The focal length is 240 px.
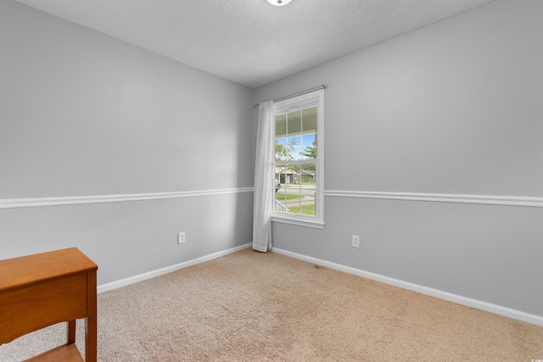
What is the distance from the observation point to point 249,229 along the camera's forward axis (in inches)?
143

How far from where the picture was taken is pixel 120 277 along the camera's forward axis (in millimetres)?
2342

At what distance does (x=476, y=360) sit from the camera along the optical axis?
1.42 metres

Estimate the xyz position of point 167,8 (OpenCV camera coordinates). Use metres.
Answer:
(-0.83, -1.37, 1.93)

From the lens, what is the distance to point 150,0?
72.6 inches

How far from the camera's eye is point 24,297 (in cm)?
87

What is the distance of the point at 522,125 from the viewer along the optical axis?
5.89 ft

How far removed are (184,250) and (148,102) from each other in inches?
66.8

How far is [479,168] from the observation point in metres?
1.96

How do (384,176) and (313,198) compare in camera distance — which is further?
(313,198)

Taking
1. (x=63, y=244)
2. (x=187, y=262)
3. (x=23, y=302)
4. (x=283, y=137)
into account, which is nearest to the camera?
(x=23, y=302)

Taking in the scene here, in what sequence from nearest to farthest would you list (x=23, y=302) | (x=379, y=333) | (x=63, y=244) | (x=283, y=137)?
(x=23, y=302) → (x=379, y=333) → (x=63, y=244) → (x=283, y=137)

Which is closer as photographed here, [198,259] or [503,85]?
[503,85]

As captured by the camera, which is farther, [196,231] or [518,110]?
[196,231]

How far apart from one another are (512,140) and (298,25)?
1.93 m

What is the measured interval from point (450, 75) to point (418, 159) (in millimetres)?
745

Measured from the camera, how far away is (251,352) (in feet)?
4.87

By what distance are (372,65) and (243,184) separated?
7.19 ft

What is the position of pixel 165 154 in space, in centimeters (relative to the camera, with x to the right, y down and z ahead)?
(-117, -29, 269)

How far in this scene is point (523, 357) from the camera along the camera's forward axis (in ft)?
4.75

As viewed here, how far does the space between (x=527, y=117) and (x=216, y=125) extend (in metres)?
2.97

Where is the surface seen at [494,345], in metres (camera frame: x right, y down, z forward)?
(1.42, 1.05, 1.55)

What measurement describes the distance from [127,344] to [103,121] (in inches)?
72.8
